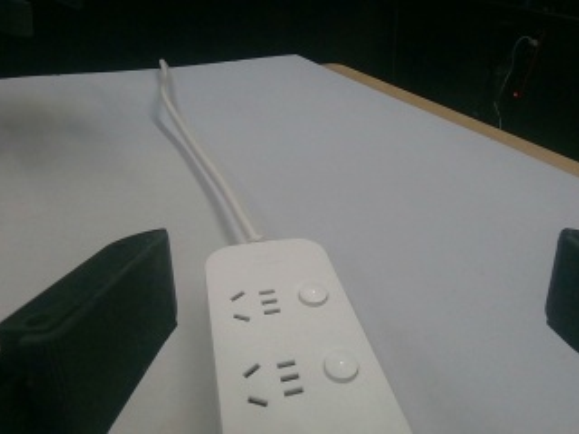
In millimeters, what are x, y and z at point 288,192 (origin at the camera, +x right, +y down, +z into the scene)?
(0, -21, 336)

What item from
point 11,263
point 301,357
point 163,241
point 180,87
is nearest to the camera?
point 163,241

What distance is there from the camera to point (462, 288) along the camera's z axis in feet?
0.826

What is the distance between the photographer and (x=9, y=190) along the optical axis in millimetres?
308

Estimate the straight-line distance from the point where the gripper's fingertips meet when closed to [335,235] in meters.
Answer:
0.179

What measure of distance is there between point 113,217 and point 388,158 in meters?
0.264

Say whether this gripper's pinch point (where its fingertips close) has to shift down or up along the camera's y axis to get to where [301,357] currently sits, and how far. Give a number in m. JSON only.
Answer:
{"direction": "down", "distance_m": 0.054}

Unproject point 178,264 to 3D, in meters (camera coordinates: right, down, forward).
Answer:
(-0.070, 0.030, 0.255)

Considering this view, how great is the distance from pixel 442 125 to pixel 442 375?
381mm

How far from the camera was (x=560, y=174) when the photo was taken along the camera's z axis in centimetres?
40.1

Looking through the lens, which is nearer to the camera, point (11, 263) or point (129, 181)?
point (11, 263)

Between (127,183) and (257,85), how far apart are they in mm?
303

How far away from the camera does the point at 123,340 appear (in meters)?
0.074

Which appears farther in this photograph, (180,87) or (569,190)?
(180,87)

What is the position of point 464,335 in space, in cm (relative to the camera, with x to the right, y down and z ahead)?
(10.1, 6.9, 22.0)

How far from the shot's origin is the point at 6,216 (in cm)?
28.4

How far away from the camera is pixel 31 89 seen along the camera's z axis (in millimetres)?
483

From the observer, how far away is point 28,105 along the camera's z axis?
44.2cm

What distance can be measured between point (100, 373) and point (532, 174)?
0.444 metres

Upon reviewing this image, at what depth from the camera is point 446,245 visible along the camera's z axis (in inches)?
11.41

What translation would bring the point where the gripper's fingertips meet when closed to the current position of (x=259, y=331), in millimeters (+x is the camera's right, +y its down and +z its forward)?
(-30, 45, 67)

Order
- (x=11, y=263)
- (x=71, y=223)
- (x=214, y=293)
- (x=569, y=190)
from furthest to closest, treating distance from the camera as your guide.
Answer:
1. (x=569, y=190)
2. (x=71, y=223)
3. (x=11, y=263)
4. (x=214, y=293)

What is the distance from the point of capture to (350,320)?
186 millimetres

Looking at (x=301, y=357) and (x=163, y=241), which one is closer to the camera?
(x=163, y=241)

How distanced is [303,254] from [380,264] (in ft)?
0.233

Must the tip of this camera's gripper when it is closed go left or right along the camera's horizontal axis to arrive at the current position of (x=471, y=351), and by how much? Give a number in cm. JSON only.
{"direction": "right", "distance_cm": 8.4}

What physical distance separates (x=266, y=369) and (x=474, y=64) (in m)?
1.936
